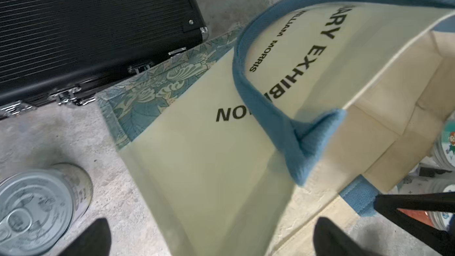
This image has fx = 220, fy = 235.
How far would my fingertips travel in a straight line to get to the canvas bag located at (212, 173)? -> It's 5.2 cm.
